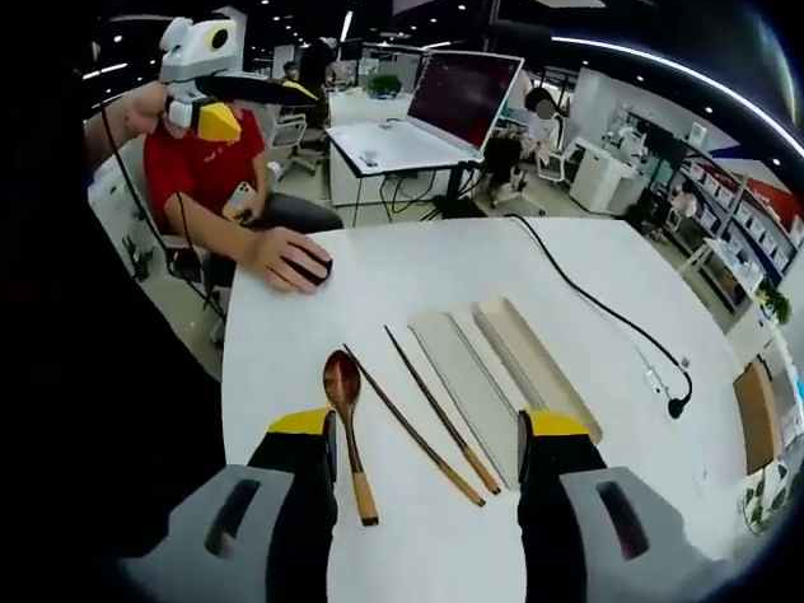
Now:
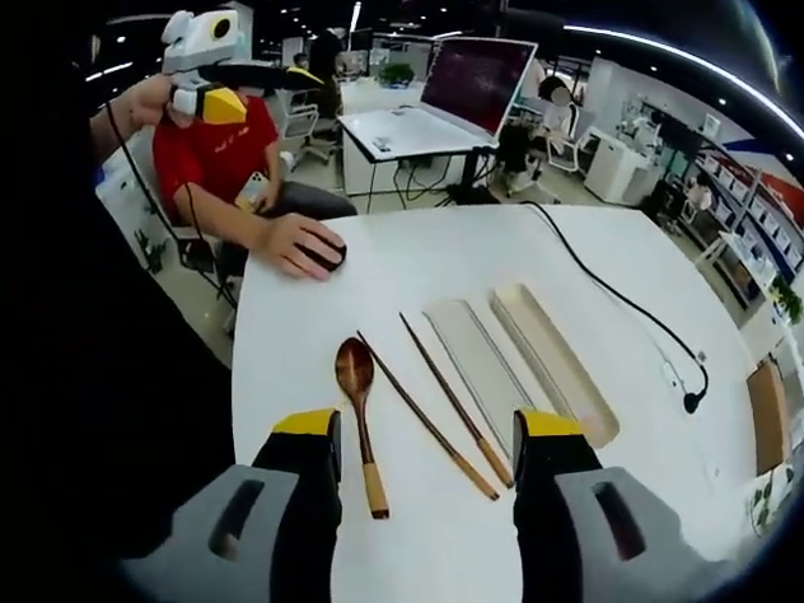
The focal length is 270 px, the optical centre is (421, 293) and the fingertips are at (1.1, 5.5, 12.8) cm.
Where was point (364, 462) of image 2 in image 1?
[353, 471]
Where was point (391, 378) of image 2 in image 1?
[377, 390]
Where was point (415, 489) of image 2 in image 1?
[403, 497]
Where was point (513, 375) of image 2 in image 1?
[496, 386]
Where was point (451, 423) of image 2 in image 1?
[436, 434]
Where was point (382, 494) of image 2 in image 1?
[371, 502]
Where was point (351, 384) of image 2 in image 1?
[339, 396]
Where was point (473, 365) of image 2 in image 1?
[457, 377]
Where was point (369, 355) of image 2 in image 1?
[356, 367]
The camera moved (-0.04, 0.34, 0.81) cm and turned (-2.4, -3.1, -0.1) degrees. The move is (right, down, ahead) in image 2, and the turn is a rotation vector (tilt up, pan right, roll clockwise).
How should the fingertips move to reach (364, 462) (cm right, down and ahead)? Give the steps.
Match in image 1: (353, 471)
Lens distortion: too large to triangulate
Depth by eye: about 20.4 cm
Right of the camera: about -5.1 cm
Down from the camera: about 15.2 cm
From the fingertips = (right, down, depth) - fingertips = (-5.1, 15.2, 20.4) - (1.1, 5.5, 12.8) = (-6.2, 9.7, 7.6) cm
Between the fingers? no
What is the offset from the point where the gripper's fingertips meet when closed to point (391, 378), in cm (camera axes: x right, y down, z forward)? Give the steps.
Match in image 1: (377, 390)
Lens distortion: small
With the camera's turn undone = (377, 390) rotated by (2.4, 3.1, 0.1) degrees = (392, 377)
Parallax in x = 392 - 391 = 1 px, too small to triangulate
Depth by eye: about 26.9 cm
Right of the camera: about -3.1 cm
Down from the camera: about 8.8 cm
From the fingertips = (right, down, depth) - fingertips = (-3.1, 8.8, 26.9) - (1.1, 5.5, 12.8) = (-4.2, 3.3, 14.1) cm
Between the fingers? no
